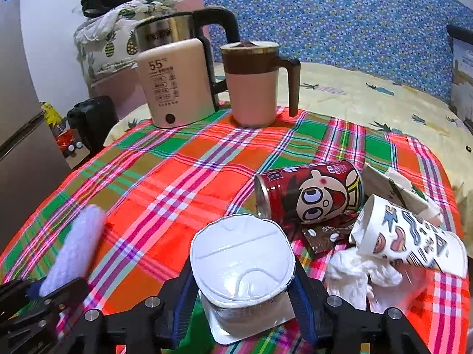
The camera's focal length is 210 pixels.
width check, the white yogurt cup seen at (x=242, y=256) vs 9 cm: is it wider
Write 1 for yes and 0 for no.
0
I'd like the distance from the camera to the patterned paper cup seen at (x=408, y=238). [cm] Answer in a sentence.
That's 9.6 cm.
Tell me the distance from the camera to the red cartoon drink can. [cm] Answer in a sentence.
It's roughly 14.9 cm from the lens.
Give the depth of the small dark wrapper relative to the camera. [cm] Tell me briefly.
Maybe 15.9 cm.
